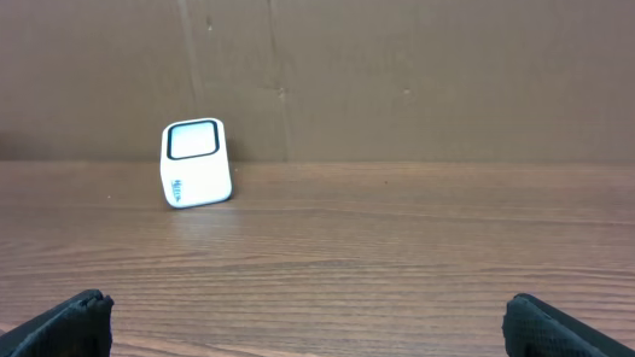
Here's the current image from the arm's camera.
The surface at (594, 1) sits forty-eight centimetres from the camera.
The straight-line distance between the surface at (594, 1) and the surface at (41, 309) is seventy-two centimetres.
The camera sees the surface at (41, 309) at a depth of thirty-eight centimetres.
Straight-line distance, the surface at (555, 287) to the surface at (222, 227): thirty-six centimetres.
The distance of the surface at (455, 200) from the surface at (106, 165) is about sixty centimetres.
